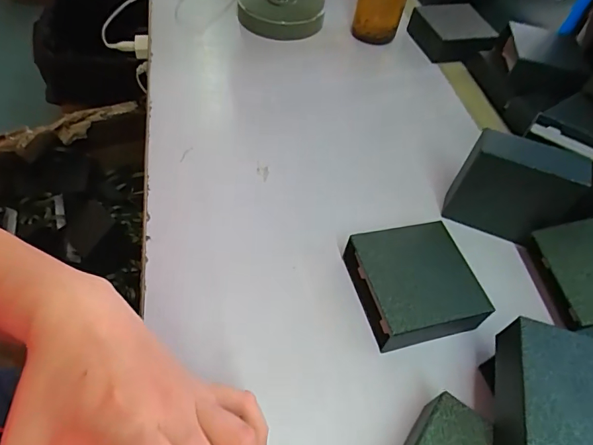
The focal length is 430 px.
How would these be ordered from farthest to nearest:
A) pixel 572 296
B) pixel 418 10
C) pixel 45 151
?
pixel 45 151 > pixel 418 10 > pixel 572 296

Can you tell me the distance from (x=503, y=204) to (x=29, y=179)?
33.18 inches

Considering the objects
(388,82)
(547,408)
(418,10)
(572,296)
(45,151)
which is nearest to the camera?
(547,408)

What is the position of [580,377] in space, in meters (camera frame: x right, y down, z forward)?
(0.182, 0.100, 0.286)

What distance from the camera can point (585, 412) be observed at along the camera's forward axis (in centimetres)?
27.0

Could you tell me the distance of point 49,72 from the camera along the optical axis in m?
0.998

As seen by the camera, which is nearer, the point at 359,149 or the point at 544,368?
the point at 544,368

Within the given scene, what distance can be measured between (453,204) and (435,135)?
0.162 metres

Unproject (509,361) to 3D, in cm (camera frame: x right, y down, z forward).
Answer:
(14.9, 9.8, 31.0)

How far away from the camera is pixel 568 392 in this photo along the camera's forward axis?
278mm

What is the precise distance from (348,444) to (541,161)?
27.8cm

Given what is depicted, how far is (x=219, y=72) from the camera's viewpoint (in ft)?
1.838

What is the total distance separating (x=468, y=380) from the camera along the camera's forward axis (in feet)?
1.142

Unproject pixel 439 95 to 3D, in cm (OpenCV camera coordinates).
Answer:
(18.6, -16.7, 57.3)

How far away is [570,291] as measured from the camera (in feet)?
1.192

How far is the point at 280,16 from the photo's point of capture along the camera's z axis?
1.985ft

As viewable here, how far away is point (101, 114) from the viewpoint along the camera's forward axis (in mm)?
903

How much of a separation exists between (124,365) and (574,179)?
0.366m

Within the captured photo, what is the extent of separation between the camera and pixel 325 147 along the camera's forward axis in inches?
23.15

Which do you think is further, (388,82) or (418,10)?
(418,10)

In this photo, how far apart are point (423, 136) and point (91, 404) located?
1.608 ft

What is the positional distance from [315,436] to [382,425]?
49 mm

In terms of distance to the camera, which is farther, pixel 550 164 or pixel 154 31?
pixel 154 31
